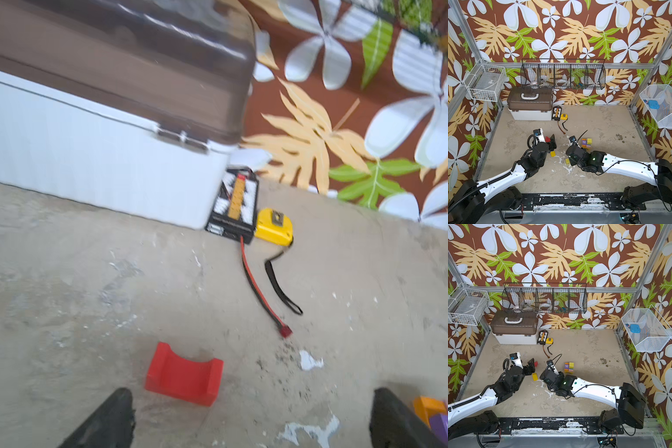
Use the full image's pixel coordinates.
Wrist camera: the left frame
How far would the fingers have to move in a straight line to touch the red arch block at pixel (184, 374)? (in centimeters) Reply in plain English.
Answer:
The red arch block at pixel (184, 374) is located 18.9cm from the end effector's fingertips.
